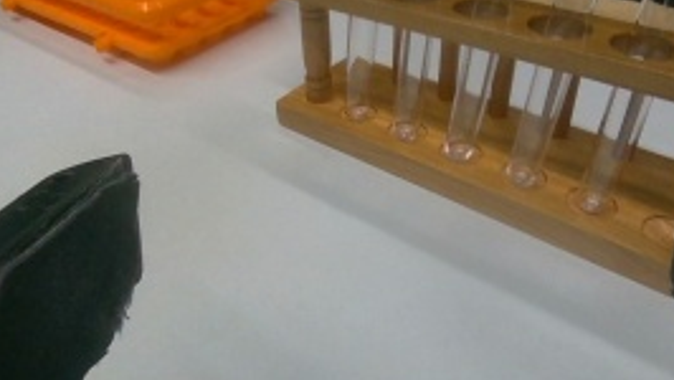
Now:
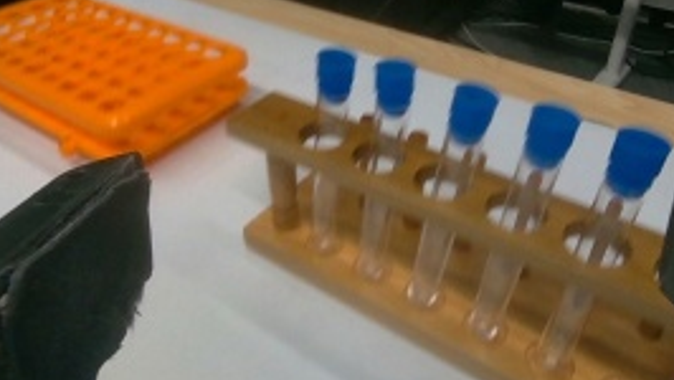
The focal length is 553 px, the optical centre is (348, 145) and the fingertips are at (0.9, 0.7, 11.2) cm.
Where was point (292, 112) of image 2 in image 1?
out of view
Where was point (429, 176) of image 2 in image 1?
[468, 6]
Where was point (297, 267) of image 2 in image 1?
[330, 135]
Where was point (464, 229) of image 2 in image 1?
[508, 42]
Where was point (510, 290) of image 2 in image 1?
[545, 147]
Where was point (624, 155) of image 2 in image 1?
out of view
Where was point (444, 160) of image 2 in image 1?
out of view
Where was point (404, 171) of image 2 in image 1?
[442, 3]
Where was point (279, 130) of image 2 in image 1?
out of view
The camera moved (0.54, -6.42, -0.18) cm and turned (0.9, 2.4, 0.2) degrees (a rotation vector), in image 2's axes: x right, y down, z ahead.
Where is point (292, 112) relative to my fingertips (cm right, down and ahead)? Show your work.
In image 1: out of view, so can't triangulate
Depth ~ 26.3 cm
Right of the camera = (x - centre x) * depth / focal length = (292 - 348) * 26.3 / 553 = -2.7 cm
Down from the camera = (y - centre y) * depth / focal length = (112 - 145) * 26.3 / 553 = -1.6 cm
From the fingertips = (right, down, depth) - fingertips = (-2.7, -1.6, 26.3) - (0.9, 0.7, 11.2) = (-3.6, -2.3, 15.1) cm
Between the fingers? no
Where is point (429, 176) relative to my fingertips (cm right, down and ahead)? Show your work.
In image 1: (468, 6)
Lens distortion: small
Corrected for the turn = (468, 6) rotated by (-0.9, -2.4, -0.2) degrees = (443, 16)
Disparity in y = 16 - 176 = -160 px
Pixels from centre = 16 - 145 = -129 px
Depth = (focal length * move down - pixels from centre * move ahead) / disparity = (553 * (-6.42) - (-129) * (-0.18)) / (-160) = (-3550.26 - 23.22) / (-160) = -3573.48 / (-160) = 22.3 cm
Right of the camera = (x - centre x) * depth / focal length = (429 - 348) * 22.3 / 553 = 3.3 cm
Down from the camera = (y - centre y) * depth / focal length = (176 - 145) * 22.3 / 553 = 1.3 cm
From the fingertips = (right, down, depth) - fingertips = (3.3, 1.3, 22.3) - (0.9, 0.7, 11.2) = (2.4, 0.6, 11.1) cm
Between the fingers? no
